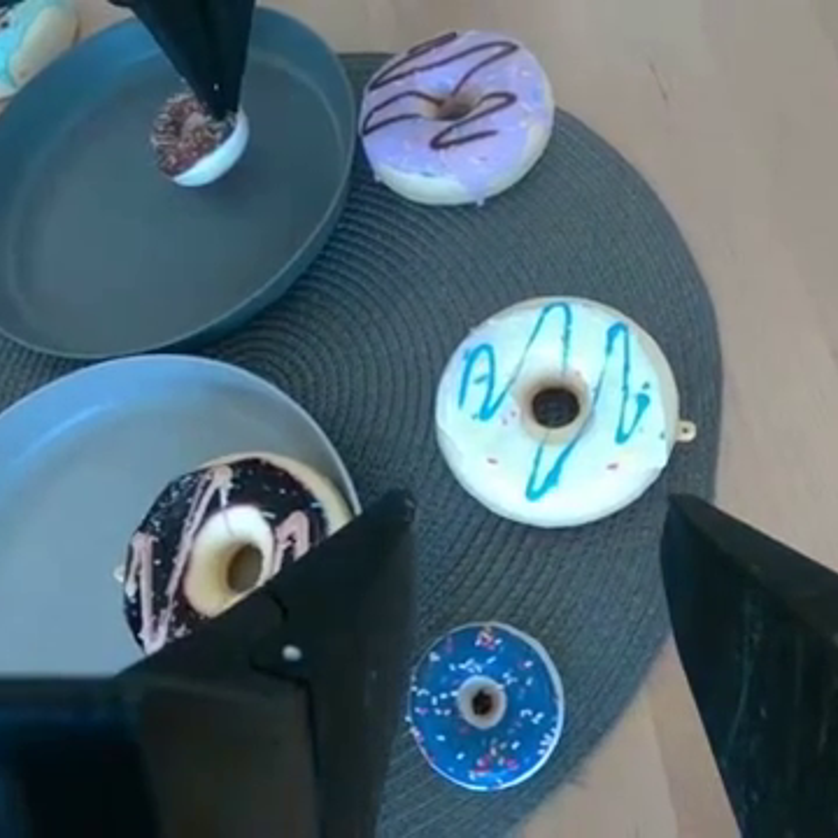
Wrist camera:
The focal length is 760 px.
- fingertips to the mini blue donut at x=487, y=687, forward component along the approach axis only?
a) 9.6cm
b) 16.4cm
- a
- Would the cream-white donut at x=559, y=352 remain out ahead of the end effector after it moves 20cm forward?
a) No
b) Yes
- a
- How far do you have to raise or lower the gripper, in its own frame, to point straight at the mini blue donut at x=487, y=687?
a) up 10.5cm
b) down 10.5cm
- b
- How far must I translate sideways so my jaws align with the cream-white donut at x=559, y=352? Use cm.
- Right 1.8cm.
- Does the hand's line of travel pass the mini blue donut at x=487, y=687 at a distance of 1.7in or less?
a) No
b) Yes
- a
